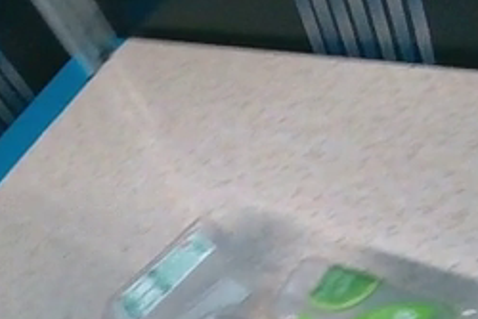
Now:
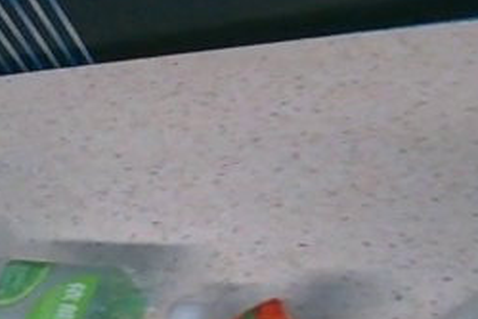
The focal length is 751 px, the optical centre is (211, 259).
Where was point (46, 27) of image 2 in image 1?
[395, 18]
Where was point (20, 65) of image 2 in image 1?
[350, 50]
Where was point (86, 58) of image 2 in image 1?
[428, 58]
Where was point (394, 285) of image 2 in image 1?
out of view
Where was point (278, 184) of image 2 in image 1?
out of view
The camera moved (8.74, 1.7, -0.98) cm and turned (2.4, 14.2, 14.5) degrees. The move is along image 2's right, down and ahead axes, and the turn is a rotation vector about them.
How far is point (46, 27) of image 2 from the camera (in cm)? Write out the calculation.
Match in image 1: (395, 18)
Lens distortion: small
Without the rotation = (395, 18) rotated by (-2.4, -14.2, -14.5) degrees = (146, 42)
Shift in x = 146 - 46 = 100 px
Pixels from centre = 146 - 211 = -65 px
Depth = (focal length × move right - pixels from centre × move ahead) / shift = (751 × 8.74 - (-65) × (-0.98)) / 100 = (6563.74 - 63.7) / 100 = 6500.04 / 100 = 65.0 cm
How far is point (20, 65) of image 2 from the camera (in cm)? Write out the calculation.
Match in image 1: (350, 50)
Lens distortion: small
Without the rotation = (350, 50) rotated by (-2.4, -14.2, -14.5) degrees = (112, 80)
Shift in x = 112 - 20 = 92 px
Pixels from centre = 112 - 211 = -99 px
Depth = (focal length × move right - pixels from centre × move ahead) / shift = (751 × 8.74 - (-99) × (-0.98)) / 92 = (6563.74 - 97.02) / 92 = 6466.72 / 92 = 70.3 cm
